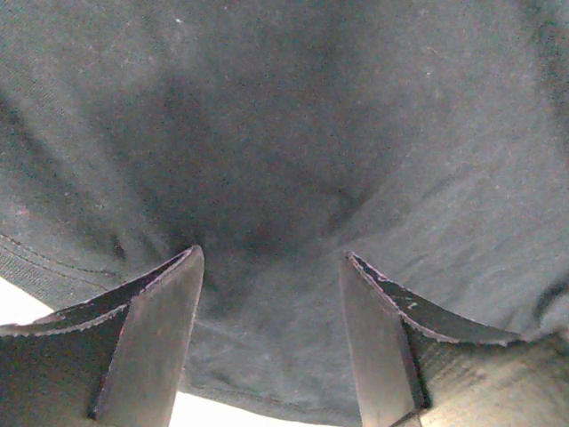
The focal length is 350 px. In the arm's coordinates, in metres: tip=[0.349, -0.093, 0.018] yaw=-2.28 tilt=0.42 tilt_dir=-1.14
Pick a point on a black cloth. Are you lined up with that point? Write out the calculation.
Black cloth: pixel (279, 135)
Going straight down, the gripper lands at: (266, 246)
Error right in the image ≈ 0.005 m
Error up in the image ≈ 0.051 m
Image right, in the arm's axes = (cos(yaw), sin(yaw)) = (cos(-2.28), sin(-2.28)) = (-0.651, -0.759)
Image up, in the arm's axes = (-sin(yaw), cos(yaw)) = (0.759, -0.651)
Move = error right × image right + error up × image up = 0.005 × (-0.651, -0.759) + 0.051 × (0.759, -0.651) = (0.035, -0.037) m
New position = tip + move = (0.349, -0.093) + (0.035, -0.037) = (0.384, -0.130) m
Distance to move = √(0.035² + (-0.037)²) = 0.051 m
Lined up (within 0.02 m)? 0.051 ≥ 0.02, so no
